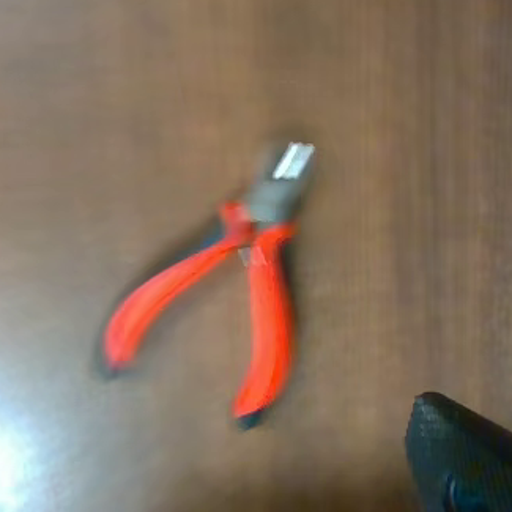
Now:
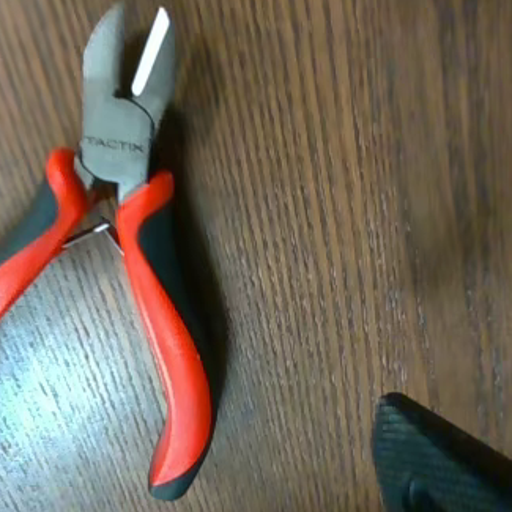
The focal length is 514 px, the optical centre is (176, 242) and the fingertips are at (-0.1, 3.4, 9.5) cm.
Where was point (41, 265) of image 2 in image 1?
[204, 265]
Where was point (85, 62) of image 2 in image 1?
[255, 160]
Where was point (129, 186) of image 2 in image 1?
[269, 223]
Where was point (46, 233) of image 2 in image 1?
[213, 245]
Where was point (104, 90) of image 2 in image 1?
[263, 175]
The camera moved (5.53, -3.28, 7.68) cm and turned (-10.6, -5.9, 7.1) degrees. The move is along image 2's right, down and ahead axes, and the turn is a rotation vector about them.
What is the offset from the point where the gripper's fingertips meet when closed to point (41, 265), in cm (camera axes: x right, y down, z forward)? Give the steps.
Same point in image 1: (204, 265)
Lens distortion: small
With the camera's turn undone = (204, 265) rotated by (10.6, 5.9, -7.1) degrees = (255, 162)
Shift in x = 255 - 41 = 214 px
Pixels from centre = 255 - 176 = 79 px
Depth = (focal length · move right - pixels from centre · move ahead) / shift = (514 · 5.53 - 79 · 7.68) / 214 = (2842.42 - 606.72) / 214 = 2235.7 / 214 = 10.4 cm
Right of the camera = (x - centre x) · depth / focal length = (41 - 176) · 10.4 / 514 = -2.7 cm
Down from the camera = (y - centre y) · depth / focal length = (265 - 242) · 10.4 / 514 = 0.5 cm
From the fingertips = (right, down, depth) - fingertips = (-2.7, 0.5, 10.4) - (-0.1, 3.4, 9.5) = (-2.6, -2.9, 0.9) cm
Would the fingertips close on that exact spot? no
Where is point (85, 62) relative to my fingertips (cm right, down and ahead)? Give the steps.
Same point in image 1: (255, 160)
Lens distortion: small
With the camera's turn undone = (255, 160) rotated by (10.6, 5.9, -7.1) degrees = (298, 42)
Shift in x = 298 - 85 = 213 px
Pixels from centre = 298 - 176 = 122 px
Depth = (focal length · move right - pixels from centre · move ahead) / shift = (514 · 5.53 - 122 · 7.68) / 213 = (2842.42 - 936.96) / 213 = 1905.46 / 213 = 8.9 cm
Right of the camera = (x - centre x) · depth / focal length = (85 - 176) · 8.9 / 514 = -1.6 cm
Down from the camera = (y - centre y) · depth / focal length = (62 - 242) · 8.9 / 514 = -3.1 cm
From the fingertips = (right, down, depth) - fingertips = (-1.6, -3.1, 8.9) - (-0.1, 3.4, 9.5) = (-1.5, -6.5, -0.6) cm
Would the fingertips close on that exact spot? no
